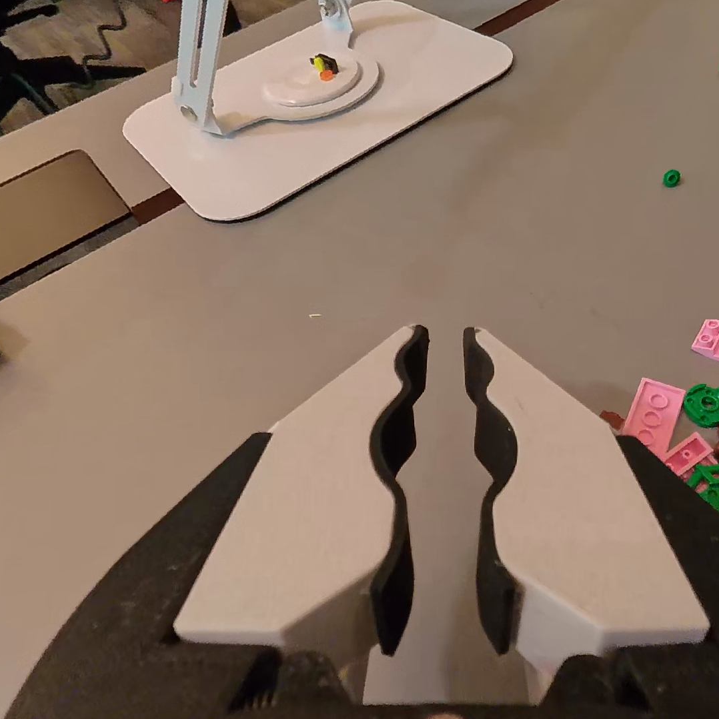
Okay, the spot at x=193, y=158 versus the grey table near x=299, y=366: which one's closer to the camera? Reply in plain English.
I'd say the grey table near x=299, y=366.

